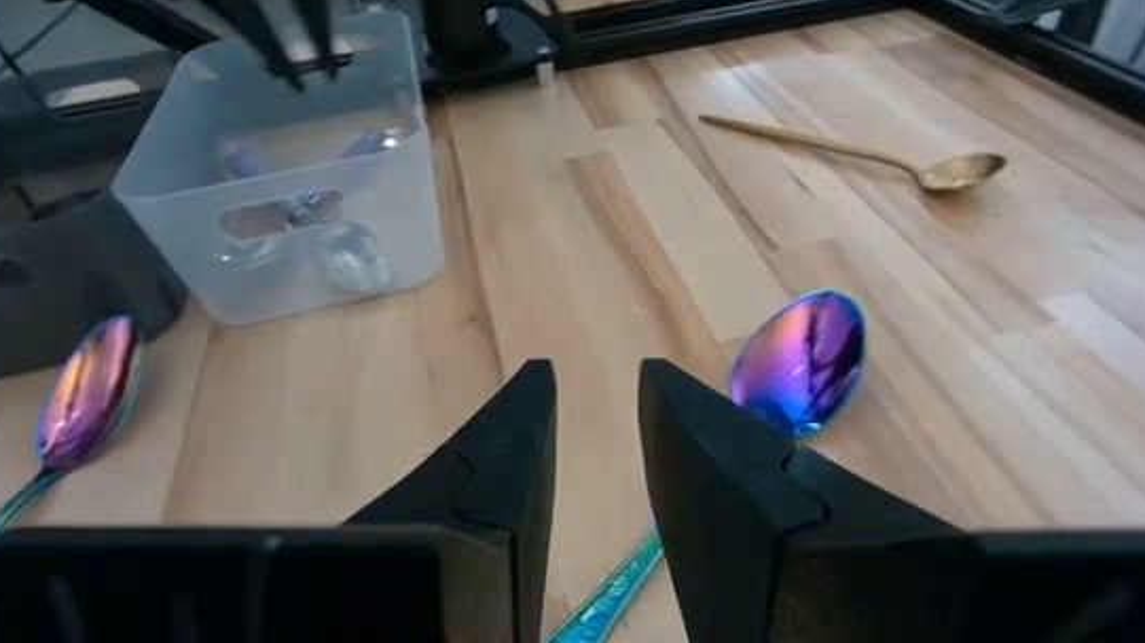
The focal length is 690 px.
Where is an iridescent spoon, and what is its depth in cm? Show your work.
Pixel: (92, 398)
Endpoints: (39, 421), (99, 453)
Size in pixels = √((99 − 39)² + (453 − 421)²) = 68 px
Actual size ≈ 2.8 cm
Distance = focal length × actual size ÷ size in pixels = 690 × 2.8 ÷ 68 = 28.4 cm
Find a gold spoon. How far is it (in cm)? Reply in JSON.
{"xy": [957, 174], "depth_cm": 36.9}
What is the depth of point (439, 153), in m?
0.462
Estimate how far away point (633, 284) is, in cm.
33.9
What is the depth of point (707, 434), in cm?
8.0
